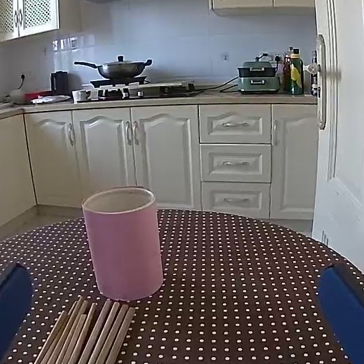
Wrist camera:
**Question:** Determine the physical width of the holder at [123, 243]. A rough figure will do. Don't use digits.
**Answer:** seventy-four millimetres

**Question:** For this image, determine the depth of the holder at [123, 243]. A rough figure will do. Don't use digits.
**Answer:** three hundred fifty millimetres

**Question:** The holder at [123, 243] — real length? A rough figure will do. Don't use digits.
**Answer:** one hundred twenty-eight millimetres

